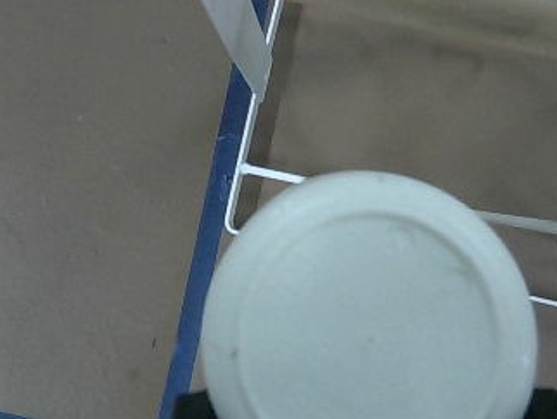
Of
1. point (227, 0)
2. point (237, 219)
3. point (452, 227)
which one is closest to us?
point (452, 227)

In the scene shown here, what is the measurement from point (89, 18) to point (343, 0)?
0.207 m

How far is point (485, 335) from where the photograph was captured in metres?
0.144

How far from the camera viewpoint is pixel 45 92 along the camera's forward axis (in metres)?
0.350

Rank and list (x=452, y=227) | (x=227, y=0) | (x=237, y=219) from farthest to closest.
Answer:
(x=237, y=219)
(x=227, y=0)
(x=452, y=227)

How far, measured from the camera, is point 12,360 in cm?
34.8

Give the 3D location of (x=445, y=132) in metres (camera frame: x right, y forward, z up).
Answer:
(0.071, 0.337, 0.033)

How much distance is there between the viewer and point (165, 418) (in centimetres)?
34.3

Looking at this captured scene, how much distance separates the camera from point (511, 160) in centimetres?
33.5

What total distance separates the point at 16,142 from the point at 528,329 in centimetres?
26.4

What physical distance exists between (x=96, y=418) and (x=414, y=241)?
237 mm

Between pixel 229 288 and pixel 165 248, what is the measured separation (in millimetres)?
200

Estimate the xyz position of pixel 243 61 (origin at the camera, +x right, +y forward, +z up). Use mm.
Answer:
(-12, 265, 49)

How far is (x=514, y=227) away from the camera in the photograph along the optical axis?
1.095 ft

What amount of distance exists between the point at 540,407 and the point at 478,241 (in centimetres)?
3.2

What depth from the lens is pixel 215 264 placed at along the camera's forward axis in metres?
0.343

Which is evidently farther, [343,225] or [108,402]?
[108,402]

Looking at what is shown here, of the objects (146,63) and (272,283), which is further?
(146,63)

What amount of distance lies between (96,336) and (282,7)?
16.0 cm

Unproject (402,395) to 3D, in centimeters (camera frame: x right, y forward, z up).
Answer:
(2.2, 14.5, -3.3)

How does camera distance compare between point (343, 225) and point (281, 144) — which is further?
point (281, 144)

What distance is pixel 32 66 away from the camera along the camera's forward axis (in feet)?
1.150

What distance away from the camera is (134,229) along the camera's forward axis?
1.134ft
